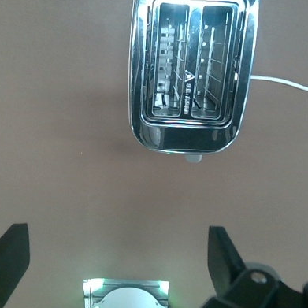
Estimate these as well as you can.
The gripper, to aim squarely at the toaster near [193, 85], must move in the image up.
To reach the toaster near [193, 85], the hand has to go right.
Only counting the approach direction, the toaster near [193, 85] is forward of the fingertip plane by 23.8 cm.
